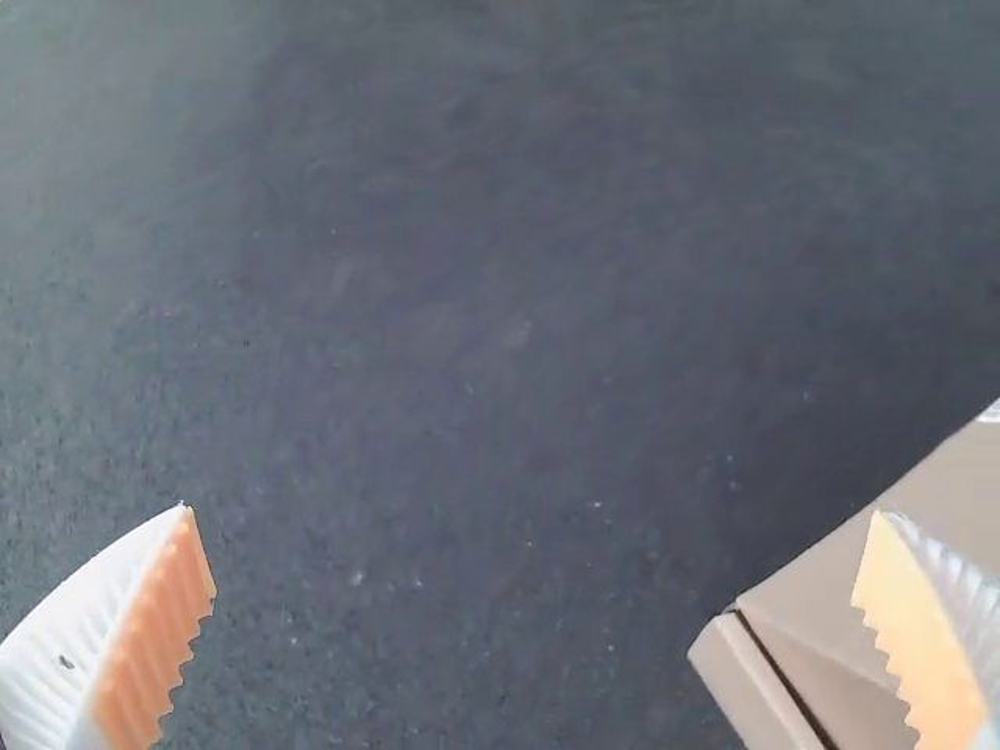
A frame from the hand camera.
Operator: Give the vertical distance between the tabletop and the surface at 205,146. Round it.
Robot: 0 cm
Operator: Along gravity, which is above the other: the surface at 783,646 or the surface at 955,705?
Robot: the surface at 955,705
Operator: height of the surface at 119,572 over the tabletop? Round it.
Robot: 21 cm
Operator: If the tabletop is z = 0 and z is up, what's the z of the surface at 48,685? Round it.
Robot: 22 cm
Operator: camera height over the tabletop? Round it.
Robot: 31 cm
